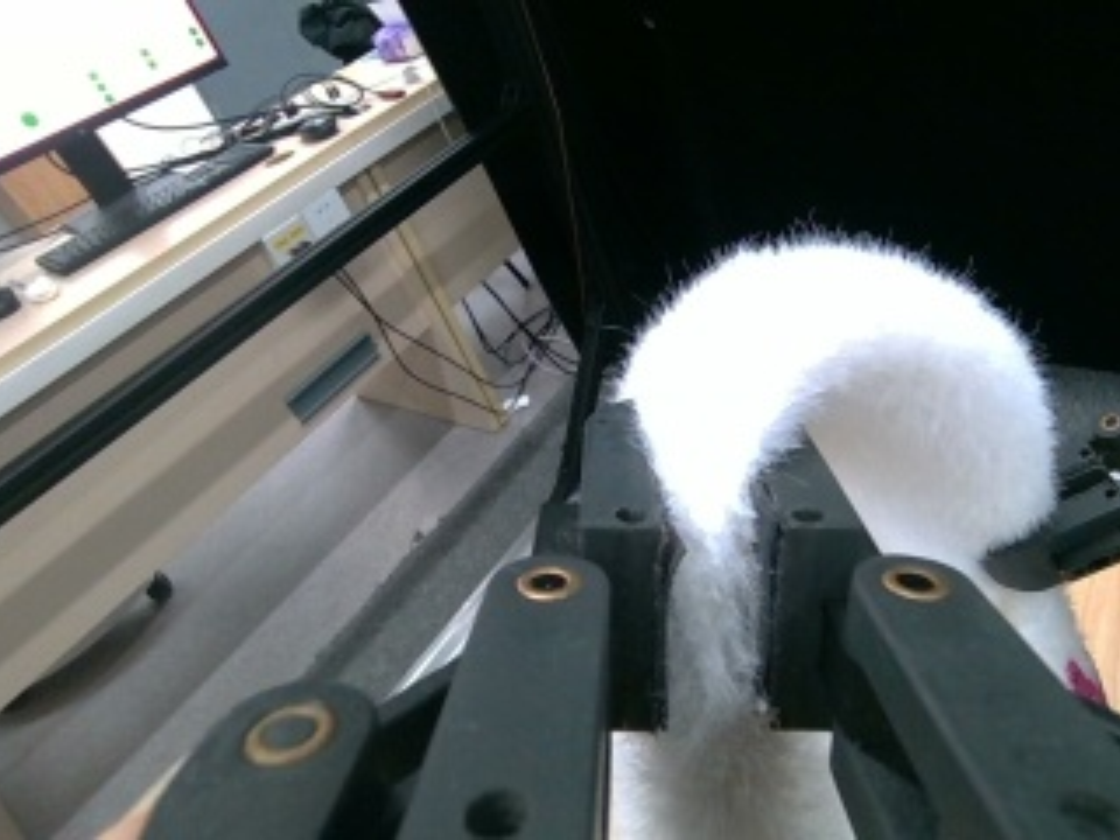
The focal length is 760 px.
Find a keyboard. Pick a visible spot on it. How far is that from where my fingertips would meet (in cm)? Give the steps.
Where the fingertips would meet: at (674, 470), depth ≈ 11.4 cm
Keyboard: at (162, 197), depth ≈ 133.9 cm
Ahead = object depth - fingertip depth = 133.9 - 11.4 = 122.5 cm
Right of the fingertips ≈ -80.3 cm
Down from the fingertips ≈ -40.4 cm
Total distance = √(ahead² + right² + down²) = √(122.5² + (-80.3)² + (-40.4)²) = 151.9 cm
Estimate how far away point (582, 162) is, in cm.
130.2
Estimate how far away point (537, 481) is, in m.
1.608
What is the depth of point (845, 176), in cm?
127.6
